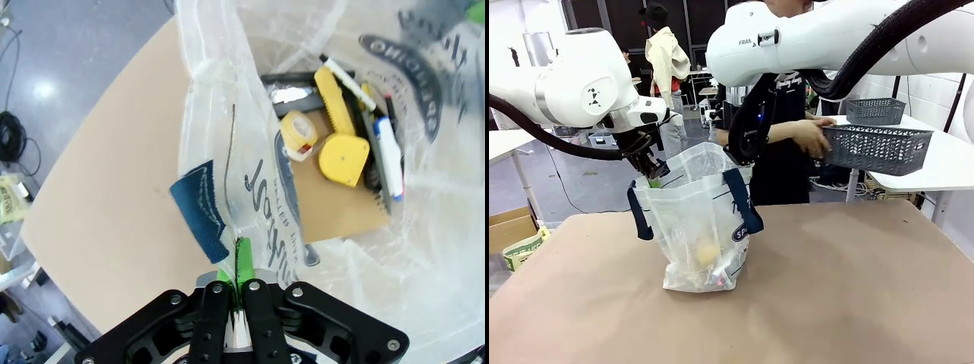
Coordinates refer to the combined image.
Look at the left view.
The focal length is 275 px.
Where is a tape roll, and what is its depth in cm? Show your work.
Pixel: (297, 135)
Opposite edges: (292, 110), (306, 157)
Size in pixels = √((306 − 292)² + (157 − 110)²) = 49 px
Physical size ≈ 5.8 cm
Distance from the camera = focal length × physical size ÷ size in pixels = 275 × 5.8 ÷ 49 = 32.6 cm
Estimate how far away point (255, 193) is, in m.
0.170
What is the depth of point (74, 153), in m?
0.399
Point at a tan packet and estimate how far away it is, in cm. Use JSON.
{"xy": [342, 208], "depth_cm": 32.2}
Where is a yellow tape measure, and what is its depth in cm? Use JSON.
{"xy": [343, 155], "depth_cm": 30.5}
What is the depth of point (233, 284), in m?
0.120
